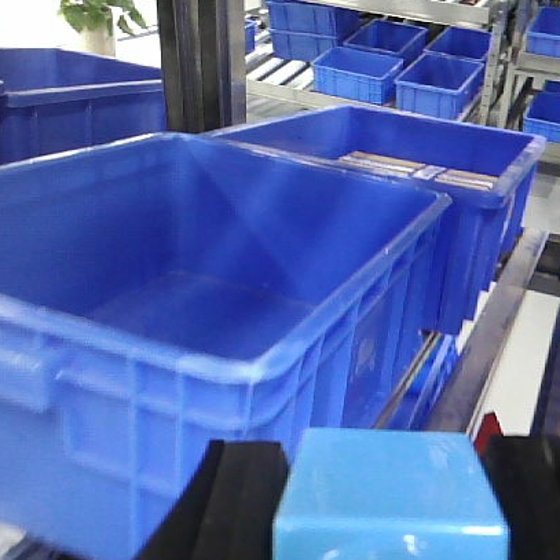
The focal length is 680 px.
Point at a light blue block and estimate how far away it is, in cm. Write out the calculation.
Position in the image: (391, 512)
Edge pixels: (273, 542), (508, 542)
Size in pixels = 508 - 273 = 235 px
Real size ~ 3.0 cm
Distance = focal length * real size / size in pixels = 680 * 3.0 / 235 = 8.7 cm
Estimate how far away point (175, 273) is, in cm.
77.7
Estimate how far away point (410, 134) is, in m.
1.14
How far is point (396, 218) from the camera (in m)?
0.70
